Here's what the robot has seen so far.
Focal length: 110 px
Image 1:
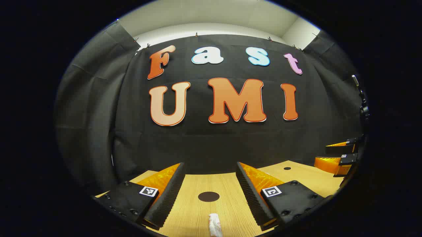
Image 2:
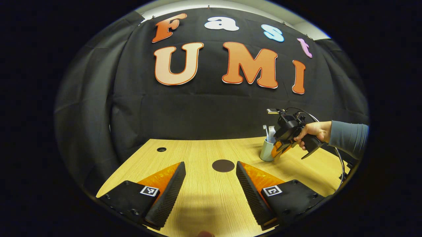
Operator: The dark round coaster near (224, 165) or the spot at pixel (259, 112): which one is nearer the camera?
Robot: The dark round coaster near (224, 165)
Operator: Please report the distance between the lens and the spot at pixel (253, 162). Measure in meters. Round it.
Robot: About 0.41 m
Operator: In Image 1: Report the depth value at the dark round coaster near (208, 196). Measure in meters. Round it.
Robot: About 0.34 m
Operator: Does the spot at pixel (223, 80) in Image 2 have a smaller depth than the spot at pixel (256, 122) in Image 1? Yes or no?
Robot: Yes
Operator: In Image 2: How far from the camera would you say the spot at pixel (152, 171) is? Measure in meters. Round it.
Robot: About 0.33 m
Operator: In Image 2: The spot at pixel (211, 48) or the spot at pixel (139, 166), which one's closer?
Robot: The spot at pixel (139, 166)
